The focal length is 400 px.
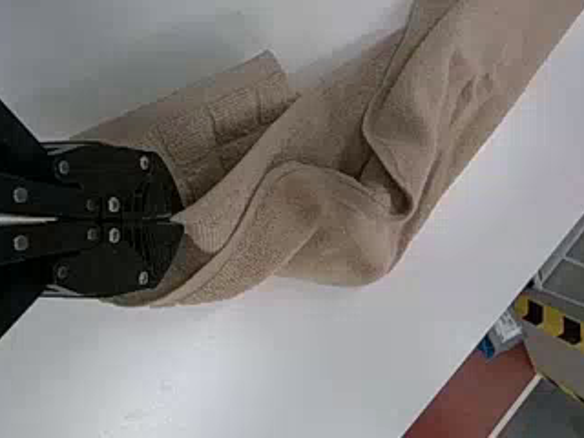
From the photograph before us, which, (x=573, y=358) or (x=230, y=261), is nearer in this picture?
(x=230, y=261)

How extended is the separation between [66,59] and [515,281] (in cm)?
51.4

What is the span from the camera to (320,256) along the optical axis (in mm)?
299

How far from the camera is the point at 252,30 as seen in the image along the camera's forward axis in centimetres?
25.5

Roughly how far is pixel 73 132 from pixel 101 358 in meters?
0.142

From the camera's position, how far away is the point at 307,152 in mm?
274

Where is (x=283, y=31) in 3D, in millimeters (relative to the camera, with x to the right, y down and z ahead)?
(-5, -125, 264)

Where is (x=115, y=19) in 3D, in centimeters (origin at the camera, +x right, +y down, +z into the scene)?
(-9.6, -11.0, 22.1)

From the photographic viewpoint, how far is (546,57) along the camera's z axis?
383mm

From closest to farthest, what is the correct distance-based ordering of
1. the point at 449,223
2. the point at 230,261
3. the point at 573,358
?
the point at 230,261, the point at 449,223, the point at 573,358

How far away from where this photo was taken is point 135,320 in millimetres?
265

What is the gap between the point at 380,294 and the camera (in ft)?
1.214

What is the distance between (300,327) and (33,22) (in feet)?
0.877

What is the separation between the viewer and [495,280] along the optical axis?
461 millimetres

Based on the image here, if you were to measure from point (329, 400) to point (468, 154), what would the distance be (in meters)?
0.267

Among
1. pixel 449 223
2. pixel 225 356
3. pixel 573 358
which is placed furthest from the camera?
pixel 573 358

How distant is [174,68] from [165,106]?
0.080ft

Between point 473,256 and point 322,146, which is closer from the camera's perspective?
point 322,146

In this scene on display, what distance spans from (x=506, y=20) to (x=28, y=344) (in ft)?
1.403

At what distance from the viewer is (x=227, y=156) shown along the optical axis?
26.1cm

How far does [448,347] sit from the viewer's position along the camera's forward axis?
451 millimetres

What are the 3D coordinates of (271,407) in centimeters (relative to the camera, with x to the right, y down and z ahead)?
(-1.8, 16.4, 34.4)

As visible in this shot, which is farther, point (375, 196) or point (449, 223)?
point (449, 223)
